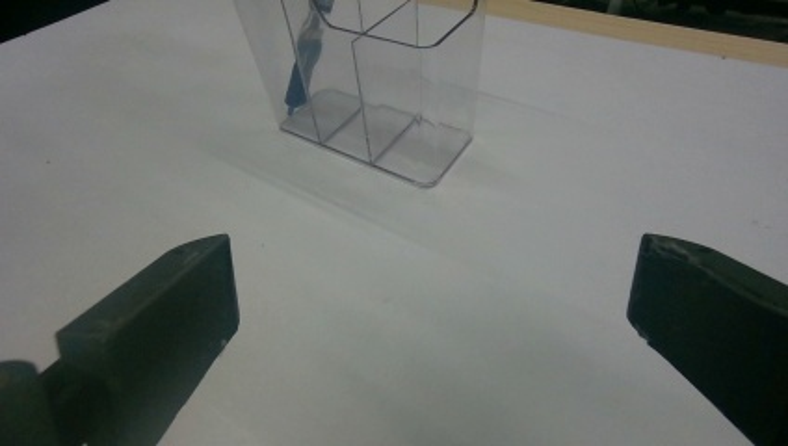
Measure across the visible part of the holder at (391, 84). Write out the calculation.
Actual size ~ 13.1 cm
Opposite edges: (268, 93), (476, 93)
Size in the image = 476 - 268 = 208 px
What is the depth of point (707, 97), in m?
0.274
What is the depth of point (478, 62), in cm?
22.2
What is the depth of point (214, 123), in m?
0.298
